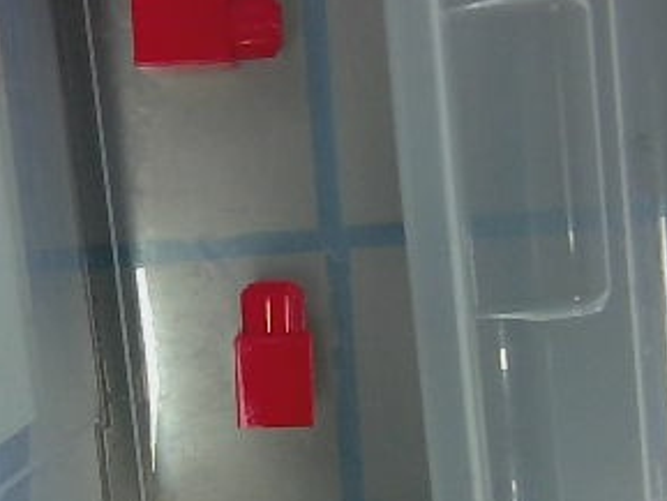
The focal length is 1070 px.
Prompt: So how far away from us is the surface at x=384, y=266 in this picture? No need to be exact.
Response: 0.46 m.

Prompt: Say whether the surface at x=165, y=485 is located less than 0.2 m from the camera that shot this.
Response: No.

